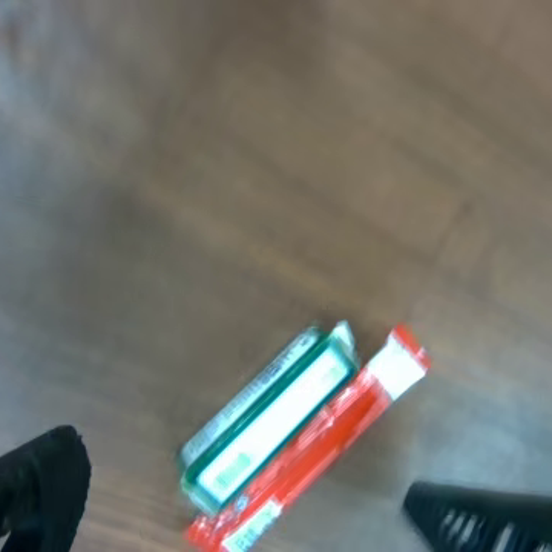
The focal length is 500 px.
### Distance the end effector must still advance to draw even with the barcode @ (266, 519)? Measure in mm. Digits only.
101

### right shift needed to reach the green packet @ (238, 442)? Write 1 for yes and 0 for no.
0

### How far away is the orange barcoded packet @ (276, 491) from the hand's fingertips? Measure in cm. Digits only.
17.8

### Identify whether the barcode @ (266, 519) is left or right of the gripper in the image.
left

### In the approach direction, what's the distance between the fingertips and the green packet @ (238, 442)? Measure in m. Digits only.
0.097

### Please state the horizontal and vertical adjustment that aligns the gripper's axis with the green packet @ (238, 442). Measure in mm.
left by 44, then down by 92

